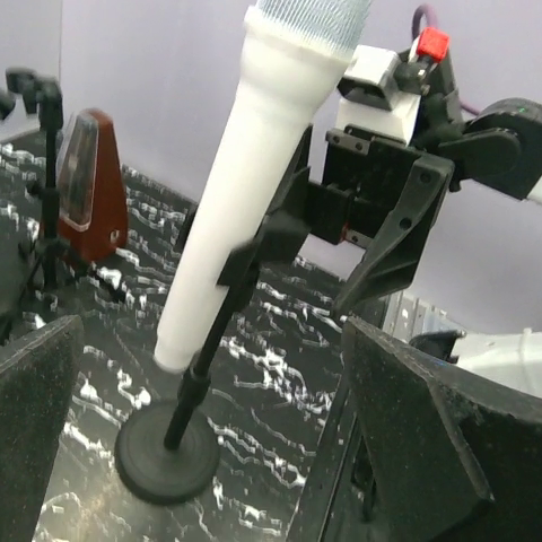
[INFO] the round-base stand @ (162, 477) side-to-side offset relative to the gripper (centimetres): left 5
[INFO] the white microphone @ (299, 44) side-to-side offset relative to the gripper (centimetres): right 3
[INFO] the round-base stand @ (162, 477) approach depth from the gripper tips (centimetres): 4
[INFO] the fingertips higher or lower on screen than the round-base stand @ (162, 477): higher
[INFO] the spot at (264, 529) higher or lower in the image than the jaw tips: lower
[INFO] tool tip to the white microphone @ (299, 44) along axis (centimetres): 9
